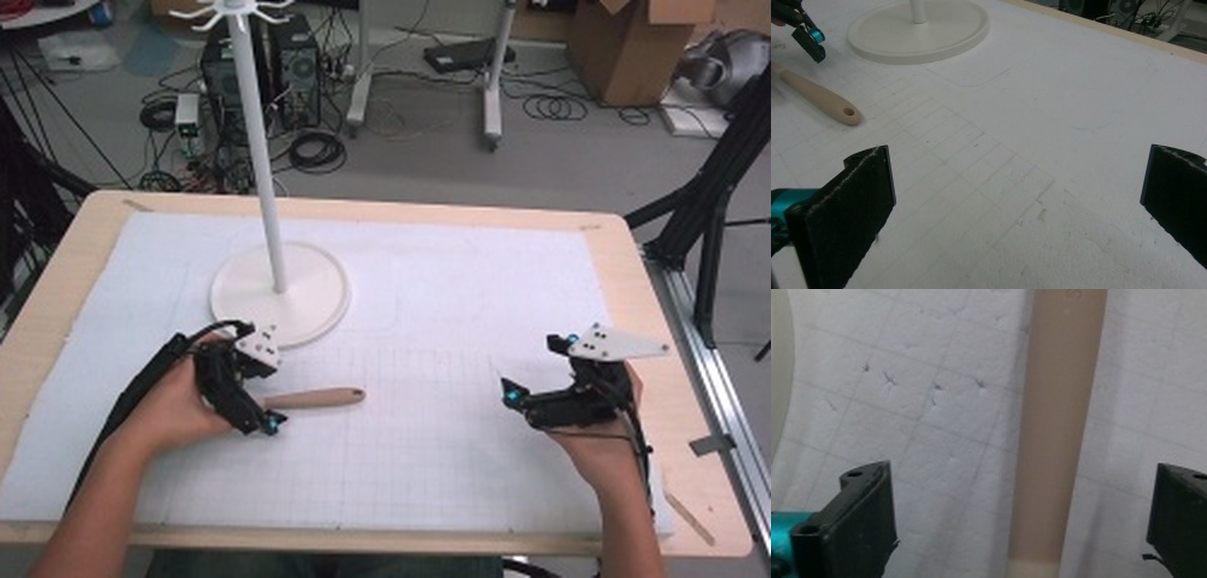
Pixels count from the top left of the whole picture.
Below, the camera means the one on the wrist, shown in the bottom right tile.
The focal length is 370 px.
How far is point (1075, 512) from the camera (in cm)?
11.4
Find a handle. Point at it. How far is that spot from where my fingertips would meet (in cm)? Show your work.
Where the fingertips would meet: at (1018, 490), depth ≈ 11.4 cm
Handle: at (1051, 433), depth ≈ 9.0 cm
Forward = object depth - fingertip depth = 9.0 - 11.4 = -2.4 cm
Right of the fingertips ≈ 0.6 cm
Down from the fingertips ≈ -1.6 cm
Distance = √(forward² + right² + down²) = √((-2.4)² + 0.6² + (-1.6)²) = 2.9 cm
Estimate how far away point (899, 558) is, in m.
0.111
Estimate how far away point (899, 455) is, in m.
0.118
